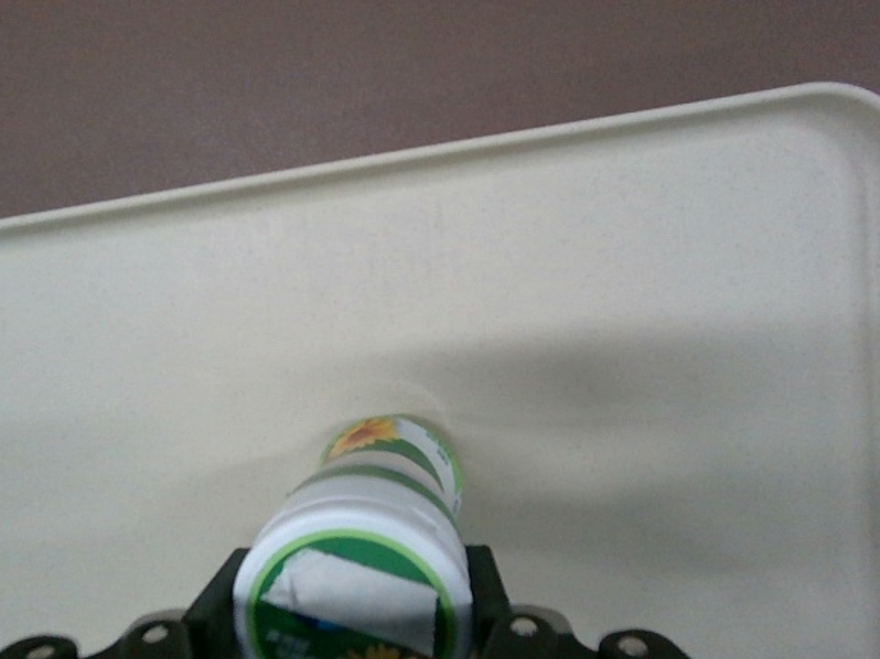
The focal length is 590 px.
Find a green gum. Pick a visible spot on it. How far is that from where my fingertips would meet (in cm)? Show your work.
Where the fingertips would meet: at (362, 567), depth ~ 15.5 cm
Green gum: at (353, 618), depth ~ 11.7 cm
Ahead = object depth - fingertip depth = 11.7 - 15.5 = -3.8 cm
Right of the fingertips ~ 0.1 cm
Down from the fingertips ~ -0.3 cm
Total distance = sqrt(ahead**2 + right**2 + down**2) = sqrt((-3.8)**2 + 0.1**2 + (-0.3)**2) = 3.8 cm
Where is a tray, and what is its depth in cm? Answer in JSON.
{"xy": [637, 305], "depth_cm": 20.0}
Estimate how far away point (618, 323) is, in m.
0.201
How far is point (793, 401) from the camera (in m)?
0.200
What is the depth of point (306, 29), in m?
0.196
